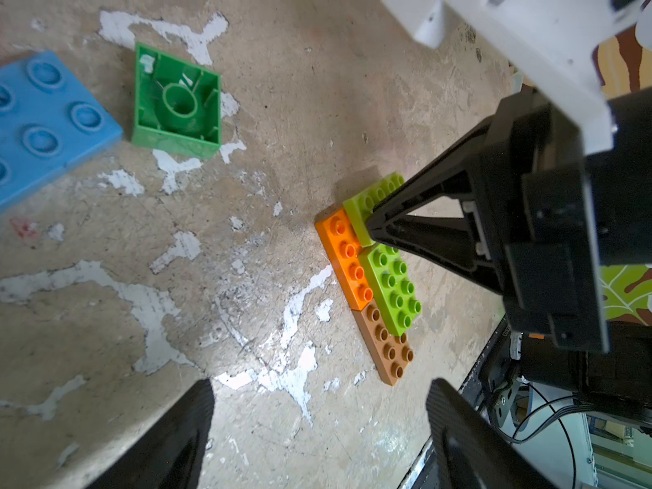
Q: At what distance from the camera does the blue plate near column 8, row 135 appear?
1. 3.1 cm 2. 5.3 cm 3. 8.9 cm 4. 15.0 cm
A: 3. 8.9 cm
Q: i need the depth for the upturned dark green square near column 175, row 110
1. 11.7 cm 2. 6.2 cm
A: 1. 11.7 cm
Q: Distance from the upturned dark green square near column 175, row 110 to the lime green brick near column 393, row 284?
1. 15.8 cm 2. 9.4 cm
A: 1. 15.8 cm
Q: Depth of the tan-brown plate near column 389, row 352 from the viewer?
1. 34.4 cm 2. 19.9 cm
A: 2. 19.9 cm
